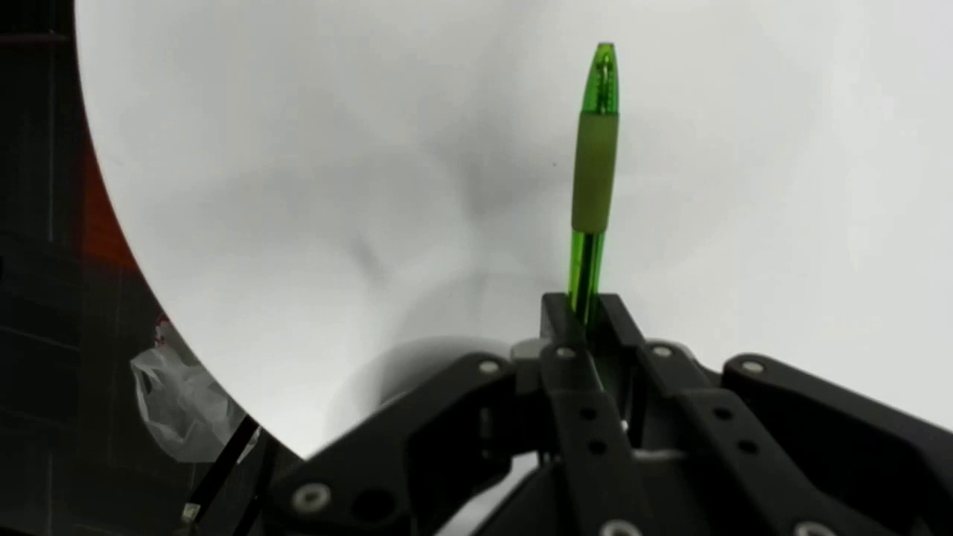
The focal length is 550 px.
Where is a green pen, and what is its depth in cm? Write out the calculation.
Position in the image: (597, 136)
Edges: (573, 182), (612, 185)
Apparent size = sqrt((612 - 573)^2 + (185 - 182)^2) = 39 px
True size ≈ 1.0 cm
Depth = focal length * true size / apparent size = 550 * 1.0 / 39 = 14.1 cm
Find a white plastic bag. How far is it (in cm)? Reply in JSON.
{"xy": [190, 414], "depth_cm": 101.0}
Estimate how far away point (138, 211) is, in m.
0.32
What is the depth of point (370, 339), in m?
0.35
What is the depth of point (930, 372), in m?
0.35
